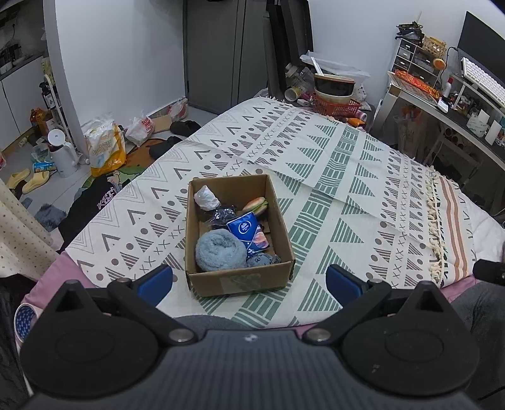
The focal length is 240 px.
To put a marker next to the blue tissue pack at (248, 232) on the side nearest the white kettle at (63, 151), should it go on the right or left of the blue tissue pack at (248, 232) in the photo?
left

If I stand where the camera is, which way do I move my hand to go from the white kettle at (63, 151) to the burger-shaped toy at (256, 205), right or left?
right

If objects were handed over in order from the top of the image to the bottom, which of the blue tissue pack at (248, 232) or the white kettle at (63, 151) would be handed over first?
the white kettle

After the wrist spins the camera 180 degrees about its viewing axis, where does the red basket at (336, 106) appear, right or left?
left

After exchanging the two side halves of this picture, would the right half contain the part of the red basket at (336, 106)?
no

